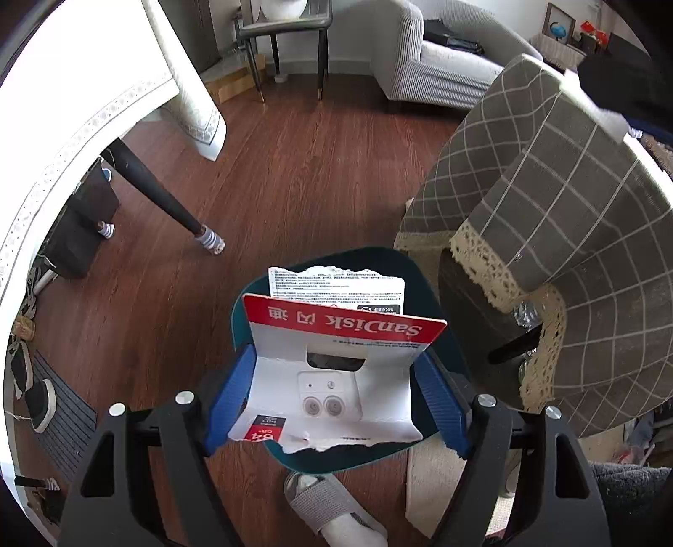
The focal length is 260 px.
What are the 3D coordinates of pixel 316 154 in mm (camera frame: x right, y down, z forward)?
(-63, -425, 811)

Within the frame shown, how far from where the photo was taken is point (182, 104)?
27.2cm

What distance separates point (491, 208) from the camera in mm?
197

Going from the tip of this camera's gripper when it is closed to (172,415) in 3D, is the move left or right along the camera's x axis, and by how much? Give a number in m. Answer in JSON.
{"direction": "left", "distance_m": 0.048}

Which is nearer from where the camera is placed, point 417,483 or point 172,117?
point 172,117

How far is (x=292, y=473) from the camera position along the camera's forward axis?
38.8 cm

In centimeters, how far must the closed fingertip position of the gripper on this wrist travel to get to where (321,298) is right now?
2.6

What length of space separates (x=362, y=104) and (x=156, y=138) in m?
1.07

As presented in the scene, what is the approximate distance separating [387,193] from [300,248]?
0.31m

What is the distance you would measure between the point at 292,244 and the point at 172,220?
42.6 centimetres

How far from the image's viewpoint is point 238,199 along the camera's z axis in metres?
0.72

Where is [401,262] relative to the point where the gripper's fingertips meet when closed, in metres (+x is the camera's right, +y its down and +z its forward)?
(0.080, -0.054, 0.168)

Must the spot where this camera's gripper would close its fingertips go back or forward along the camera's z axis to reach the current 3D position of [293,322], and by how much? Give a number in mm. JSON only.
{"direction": "back", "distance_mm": 36}

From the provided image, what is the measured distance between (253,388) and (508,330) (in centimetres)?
46.2

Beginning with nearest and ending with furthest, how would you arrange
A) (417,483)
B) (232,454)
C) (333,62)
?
1. (417,483)
2. (232,454)
3. (333,62)

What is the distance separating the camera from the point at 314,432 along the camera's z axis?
0.320 feet

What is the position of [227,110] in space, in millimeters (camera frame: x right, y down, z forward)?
(-544, -856, 1026)

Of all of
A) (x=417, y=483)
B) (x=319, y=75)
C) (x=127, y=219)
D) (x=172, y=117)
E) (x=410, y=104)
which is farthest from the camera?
(x=410, y=104)

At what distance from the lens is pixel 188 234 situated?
66.5 centimetres

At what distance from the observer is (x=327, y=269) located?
13.4 centimetres

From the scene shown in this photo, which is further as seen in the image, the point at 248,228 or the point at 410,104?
the point at 410,104

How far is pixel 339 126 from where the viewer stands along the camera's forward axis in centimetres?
90.1

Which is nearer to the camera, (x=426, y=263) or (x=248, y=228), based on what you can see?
(x=426, y=263)

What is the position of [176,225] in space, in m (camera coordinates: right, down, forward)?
(-0.490, -0.167, 0.683)

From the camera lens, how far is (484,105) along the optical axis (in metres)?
0.23

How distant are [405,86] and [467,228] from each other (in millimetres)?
900

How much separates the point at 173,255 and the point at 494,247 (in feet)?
2.44
